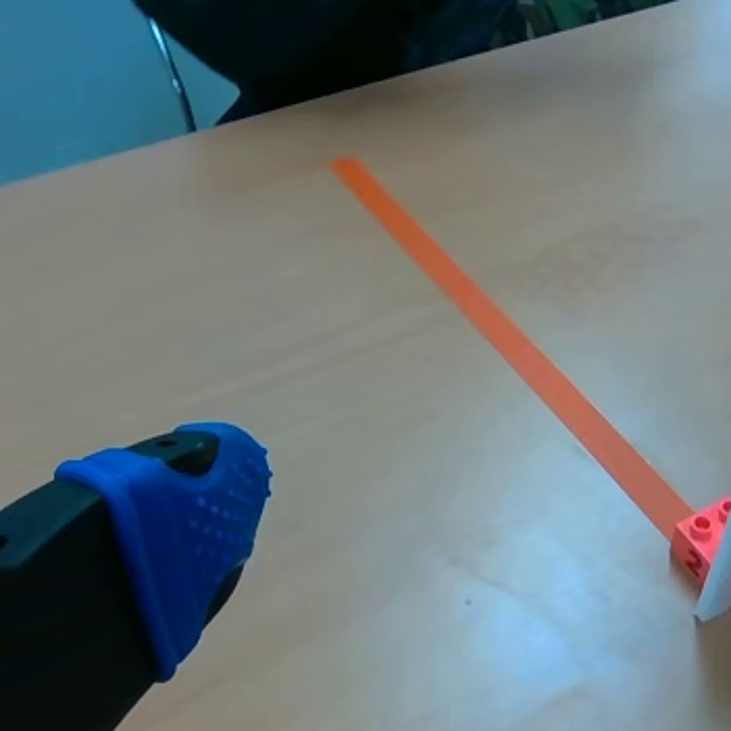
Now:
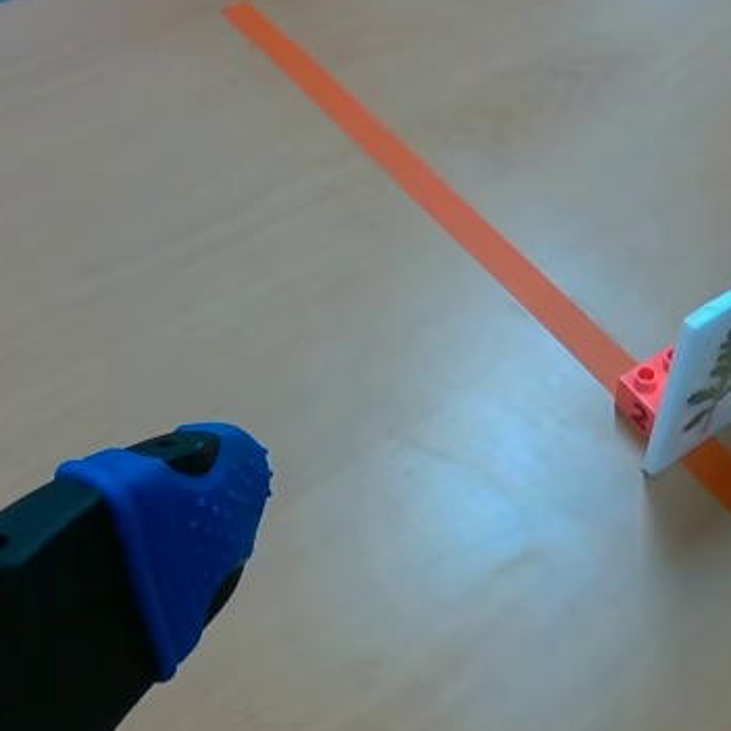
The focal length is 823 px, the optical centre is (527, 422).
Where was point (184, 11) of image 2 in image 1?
[294, 163]
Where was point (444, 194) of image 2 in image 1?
[517, 340]
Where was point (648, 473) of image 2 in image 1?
[700, 620]
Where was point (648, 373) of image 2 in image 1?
[704, 523]
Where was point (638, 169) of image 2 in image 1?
[699, 328]
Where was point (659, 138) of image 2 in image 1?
[720, 301]
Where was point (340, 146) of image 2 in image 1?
[424, 290]
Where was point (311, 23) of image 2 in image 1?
[406, 180]
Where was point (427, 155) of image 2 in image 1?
[504, 303]
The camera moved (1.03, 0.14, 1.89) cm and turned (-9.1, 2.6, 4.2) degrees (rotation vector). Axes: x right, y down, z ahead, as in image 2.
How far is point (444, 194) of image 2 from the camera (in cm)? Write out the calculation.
In image 1: (517, 340)
Lens distortion: small
Corrected for the turn = (517, 340) rotated by (9.1, -2.6, -4.2) degrees = (468, 207)
Disparity in x = 468 - 444 = 24 px
Pixels from centre = 468 - 527 = -59 px
Depth = (focal length * move right - pixels from centre * move ahead) / disparity = (823 * 1.03 - (-59) * 1.89) / 24 = (847.69 - (-111.51)) / 24 = 959.2 / 24 = 40.0 cm
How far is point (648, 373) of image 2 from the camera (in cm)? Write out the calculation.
In image 1: (704, 523)
Lens distortion: small
Corrected for the turn = (704, 523) rotated by (9.1, -2.6, -4.2) degrees = (666, 380)
Disparity in x = 666 - 648 = 18 px
Pixels from centre = 666 - 527 = 139 px
Depth = (focal length * move right - pixels from centre * move ahead) / disparity = (823 * 1.03 - 139 * 1.89) / 18 = (847.69 - 262.71) / 18 = 584.98 / 18 = 32.5 cm
